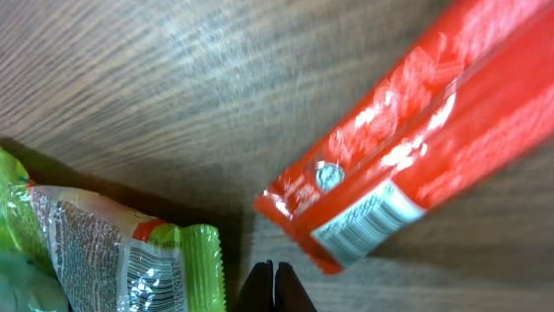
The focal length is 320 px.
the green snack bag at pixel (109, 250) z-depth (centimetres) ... 11.1
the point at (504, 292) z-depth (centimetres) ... 8.0
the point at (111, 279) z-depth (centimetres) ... 11.1
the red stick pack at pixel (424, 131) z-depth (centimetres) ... 6.9
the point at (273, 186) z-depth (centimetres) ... 9.8
